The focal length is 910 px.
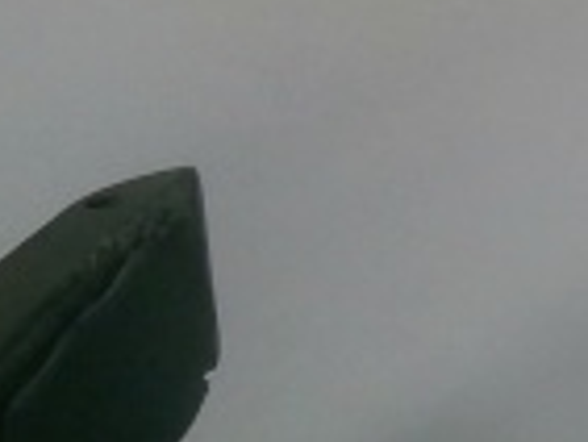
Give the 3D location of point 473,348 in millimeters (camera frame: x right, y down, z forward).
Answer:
(31, 22, 156)

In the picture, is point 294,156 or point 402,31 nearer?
point 294,156

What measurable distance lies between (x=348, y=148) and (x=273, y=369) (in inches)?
1.95

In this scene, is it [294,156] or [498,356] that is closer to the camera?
[498,356]

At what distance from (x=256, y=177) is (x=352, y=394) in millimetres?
49

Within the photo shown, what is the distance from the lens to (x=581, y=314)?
0.158 meters

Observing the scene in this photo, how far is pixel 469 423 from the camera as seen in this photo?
0.148 meters

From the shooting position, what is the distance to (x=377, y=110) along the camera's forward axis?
0.190m

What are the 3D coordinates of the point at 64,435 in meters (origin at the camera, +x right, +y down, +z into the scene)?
(-0.016, 0.016, 0.074)

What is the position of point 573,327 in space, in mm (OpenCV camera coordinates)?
(49, 19, 157)

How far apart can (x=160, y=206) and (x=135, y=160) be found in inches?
3.86

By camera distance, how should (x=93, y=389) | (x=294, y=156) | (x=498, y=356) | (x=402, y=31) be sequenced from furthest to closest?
1. (x=402, y=31)
2. (x=294, y=156)
3. (x=498, y=356)
4. (x=93, y=389)

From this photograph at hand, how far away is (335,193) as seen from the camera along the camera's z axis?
0.583ft

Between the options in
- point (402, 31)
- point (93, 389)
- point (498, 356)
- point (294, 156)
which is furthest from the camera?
point (402, 31)

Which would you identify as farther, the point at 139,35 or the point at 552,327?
the point at 139,35

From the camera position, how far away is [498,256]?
0.546 ft

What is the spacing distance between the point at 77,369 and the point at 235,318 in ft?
0.288

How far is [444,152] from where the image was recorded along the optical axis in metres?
0.182

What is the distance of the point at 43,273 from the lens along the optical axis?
3.15 inches

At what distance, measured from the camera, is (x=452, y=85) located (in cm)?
19.3

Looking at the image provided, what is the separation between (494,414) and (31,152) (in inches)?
3.98

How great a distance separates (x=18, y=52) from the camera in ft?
0.673

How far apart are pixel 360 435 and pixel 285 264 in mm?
35
